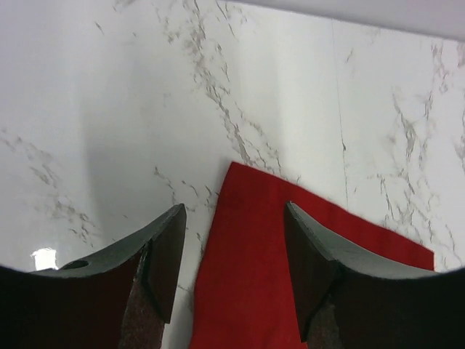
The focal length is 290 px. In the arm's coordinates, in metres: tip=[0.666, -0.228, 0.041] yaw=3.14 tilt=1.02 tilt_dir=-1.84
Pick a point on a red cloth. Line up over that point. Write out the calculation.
Red cloth: pixel (243, 294)
Where the gripper would land: (222, 210)
Gap right in the picture ≈ 0.014 m
Gap up in the picture ≈ -0.050 m
Picture right, in the arm's axes = (cos(yaw), sin(yaw)) = (cos(3.14), sin(3.14)) = (-1.000, 0.002)
Picture up, in the arm's axes = (-sin(yaw), cos(yaw)) = (-0.002, -1.000)
Move = gap right · picture right + gap up · picture up = 0.014 · (-1.000, 0.002) + (-0.050) · (-0.002, -1.000) = (-0.014, 0.050) m
New position = tip + move = (0.666, -0.228) + (-0.014, 0.050) = (0.652, -0.178) m
Distance to move = √((-0.014)² + 0.050²) = 0.052 m
Lined up before moving (within 0.02 m)? 0.052 ≥ 0.02, so no
